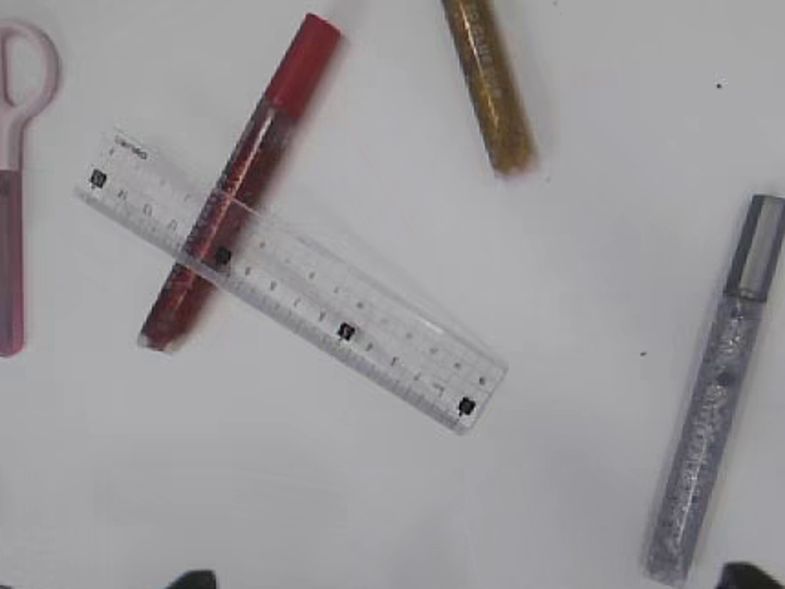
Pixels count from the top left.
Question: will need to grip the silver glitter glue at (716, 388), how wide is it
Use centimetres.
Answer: 1.5 cm

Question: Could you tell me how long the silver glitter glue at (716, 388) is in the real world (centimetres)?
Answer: 12.8 cm

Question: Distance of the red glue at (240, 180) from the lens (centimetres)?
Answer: 31.0 cm

